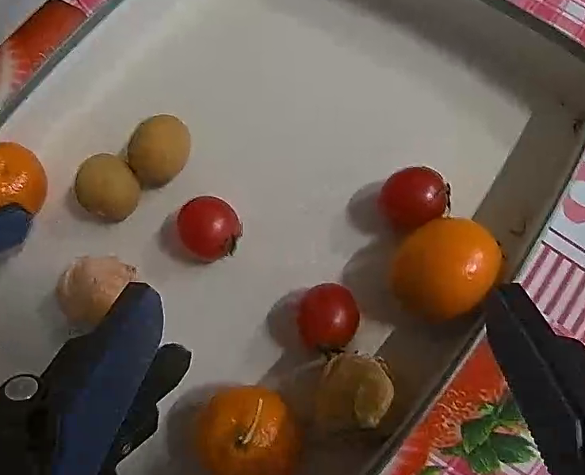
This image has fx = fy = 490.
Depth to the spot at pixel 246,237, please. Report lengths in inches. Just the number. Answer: 7.5
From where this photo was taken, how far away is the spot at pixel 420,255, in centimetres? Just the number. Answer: 14.9
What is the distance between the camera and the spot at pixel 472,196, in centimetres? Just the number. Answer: 17.9
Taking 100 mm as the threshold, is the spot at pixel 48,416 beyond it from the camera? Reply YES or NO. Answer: NO
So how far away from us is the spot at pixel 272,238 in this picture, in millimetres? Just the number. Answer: 187
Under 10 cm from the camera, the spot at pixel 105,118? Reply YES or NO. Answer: NO
